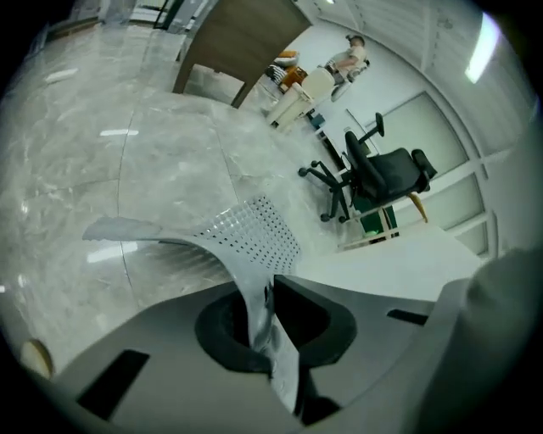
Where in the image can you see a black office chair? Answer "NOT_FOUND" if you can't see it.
<377, 174>
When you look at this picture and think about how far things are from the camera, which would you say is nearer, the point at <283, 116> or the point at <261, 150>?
the point at <261, 150>
